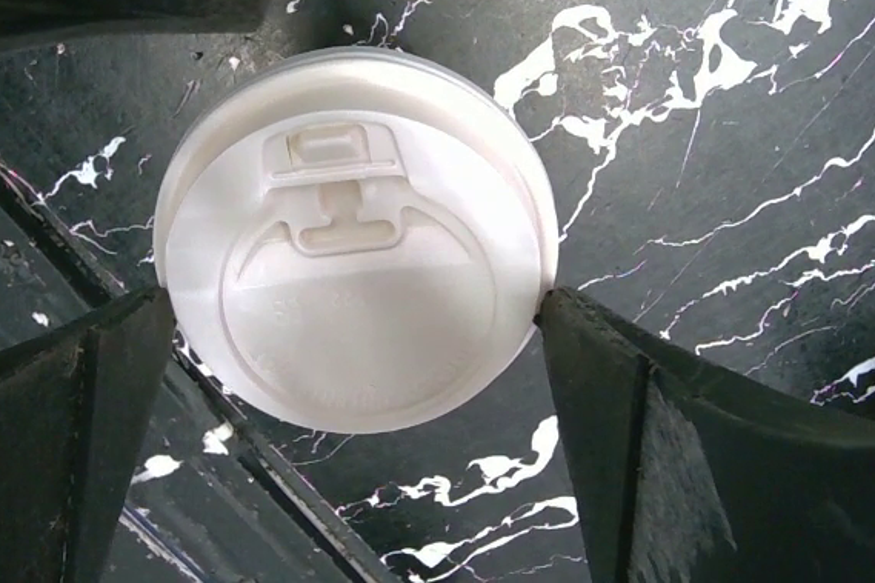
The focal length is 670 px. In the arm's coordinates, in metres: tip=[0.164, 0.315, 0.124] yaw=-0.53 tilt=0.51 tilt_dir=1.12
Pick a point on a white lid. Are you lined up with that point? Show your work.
White lid: pixel (355, 222)
Where the gripper would land: (352, 299)
Offset right in the image: about 0.002 m
Offset up in the image: about 0.022 m
Image right, in the arm's axes = (cos(yaw), sin(yaw)) = (cos(-0.53), sin(-0.53)) = (0.863, -0.506)
Image up, in the arm's axes = (-sin(yaw), cos(yaw)) = (0.506, 0.863)
Move = offset right * image right + offset up * image up = 0.002 * (0.863, -0.506) + 0.022 * (0.506, 0.863) = (0.013, 0.018) m
Goal = tip + move = (0.164, 0.315) + (0.013, 0.018) = (0.177, 0.333) m
Distance to move = sqrt(0.013^2 + 0.018^2) = 0.022 m
Lined up (within 0.02 m)? 0.022 >= 0.02, so no
